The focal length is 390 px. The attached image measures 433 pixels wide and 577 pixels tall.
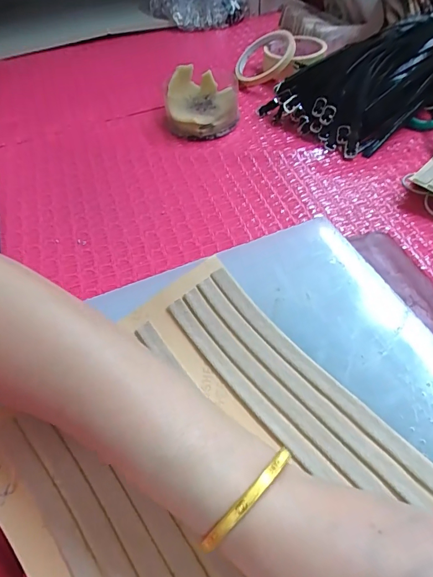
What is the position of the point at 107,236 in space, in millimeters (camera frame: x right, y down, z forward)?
(-112, -53, 396)

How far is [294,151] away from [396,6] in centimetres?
35.4

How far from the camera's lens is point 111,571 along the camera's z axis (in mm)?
187

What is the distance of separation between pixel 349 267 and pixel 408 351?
2.98 inches

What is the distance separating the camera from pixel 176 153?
467 mm

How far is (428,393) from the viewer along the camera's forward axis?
0.758 feet

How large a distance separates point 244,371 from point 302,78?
1.282 ft

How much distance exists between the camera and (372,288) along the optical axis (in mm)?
280

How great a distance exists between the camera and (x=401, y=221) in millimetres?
377

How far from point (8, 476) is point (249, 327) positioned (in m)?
0.160

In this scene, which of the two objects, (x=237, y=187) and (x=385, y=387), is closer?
(x=385, y=387)

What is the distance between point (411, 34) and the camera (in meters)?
0.453

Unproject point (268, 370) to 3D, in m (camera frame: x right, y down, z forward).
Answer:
(0.033, 0.052, 0.244)

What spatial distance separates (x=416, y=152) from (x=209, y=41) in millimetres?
492

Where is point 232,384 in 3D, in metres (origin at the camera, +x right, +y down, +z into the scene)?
(0.010, 0.060, 0.240)

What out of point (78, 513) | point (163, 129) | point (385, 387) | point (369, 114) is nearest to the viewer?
point (78, 513)

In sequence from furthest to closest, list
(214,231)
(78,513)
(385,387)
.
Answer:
(214,231), (385,387), (78,513)

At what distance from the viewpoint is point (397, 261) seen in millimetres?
319

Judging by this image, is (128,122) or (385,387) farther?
(128,122)

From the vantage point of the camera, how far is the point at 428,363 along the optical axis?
242 millimetres

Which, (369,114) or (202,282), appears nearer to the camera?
(202,282)

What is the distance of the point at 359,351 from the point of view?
9.85 inches

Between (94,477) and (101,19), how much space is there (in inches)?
42.76
